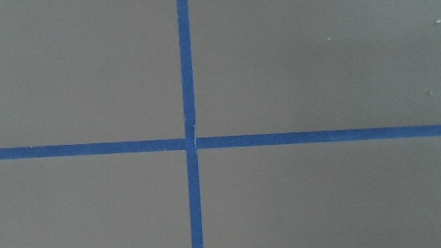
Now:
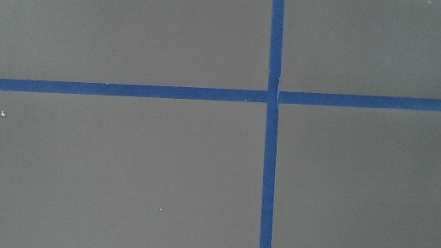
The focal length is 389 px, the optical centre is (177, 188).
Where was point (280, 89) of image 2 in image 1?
[197, 135]
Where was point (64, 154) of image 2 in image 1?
out of view
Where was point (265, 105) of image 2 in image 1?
[184, 151]
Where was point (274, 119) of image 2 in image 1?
[194, 164]
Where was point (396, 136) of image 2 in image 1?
[312, 168]
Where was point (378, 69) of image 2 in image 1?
[288, 107]
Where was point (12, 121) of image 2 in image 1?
out of view
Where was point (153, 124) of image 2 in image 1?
[79, 181]
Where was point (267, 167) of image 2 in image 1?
[192, 210]
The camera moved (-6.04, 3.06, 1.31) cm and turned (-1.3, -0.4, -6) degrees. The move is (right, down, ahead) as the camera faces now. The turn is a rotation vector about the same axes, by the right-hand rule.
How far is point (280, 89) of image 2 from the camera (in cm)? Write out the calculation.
In image 1: (197, 135)
Lens distortion: small
With the camera's turn undone = (197, 135) rotated by (1.3, 0.4, 6) degrees = (206, 129)
Parallax in x = 206 - 280 = -74 px
Pixels from centre = 206 - 177 = 29 px
Depth = (focal length · move right - pixels from centre · move ahead) / parallax = (389 · (-6.04) - 29 · 1.31) / (-74) = (-2349.56 - 37.99) / (-74) = -2387.55 / (-74) = 32.3 cm
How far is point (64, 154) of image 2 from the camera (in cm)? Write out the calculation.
In image 1: out of view, so can't triangulate
Depth ≈ 32.6 cm
